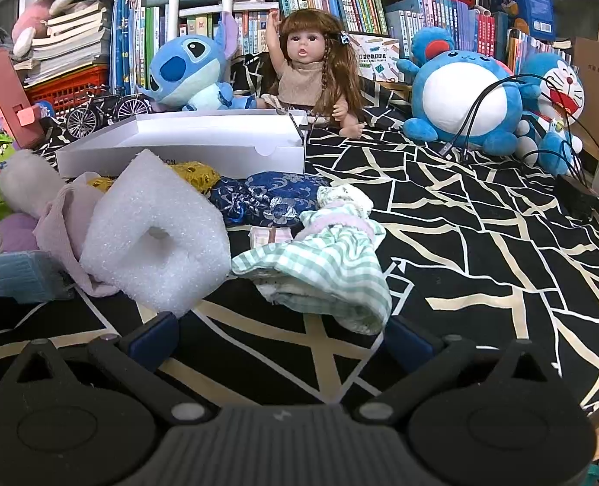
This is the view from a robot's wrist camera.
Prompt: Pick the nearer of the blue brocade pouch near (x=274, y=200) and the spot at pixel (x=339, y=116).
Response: blue brocade pouch near (x=274, y=200)

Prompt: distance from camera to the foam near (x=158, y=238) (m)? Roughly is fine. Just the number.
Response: 0.13

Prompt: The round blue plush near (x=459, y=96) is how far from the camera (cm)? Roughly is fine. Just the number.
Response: 43

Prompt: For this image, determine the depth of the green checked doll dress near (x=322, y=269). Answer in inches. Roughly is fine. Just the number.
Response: 5

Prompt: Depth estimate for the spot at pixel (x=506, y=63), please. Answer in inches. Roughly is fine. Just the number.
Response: 22

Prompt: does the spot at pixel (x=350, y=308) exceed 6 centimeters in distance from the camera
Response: yes

